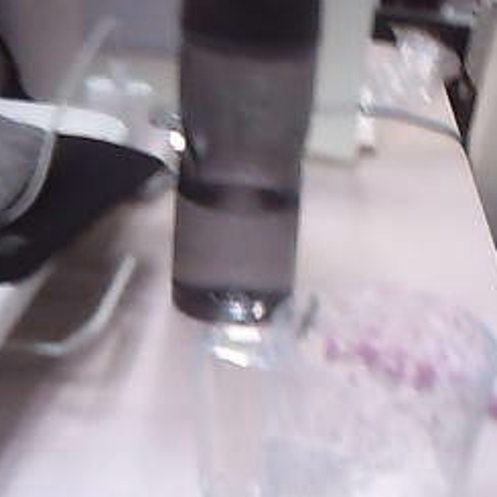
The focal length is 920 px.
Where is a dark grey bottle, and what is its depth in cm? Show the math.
Position in the image: (250, 21)
Edge pixels: (181, 109), (307, 126)
Apparent size = √((307 - 181)² + (126 - 109)²) = 127 px
Actual size ≈ 6.5 cm
Depth = focal length × actual size / apparent size = 920 × 6.5 / 127 = 47.1 cm
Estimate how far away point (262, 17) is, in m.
0.43
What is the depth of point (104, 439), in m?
0.41
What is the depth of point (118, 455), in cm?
39.8
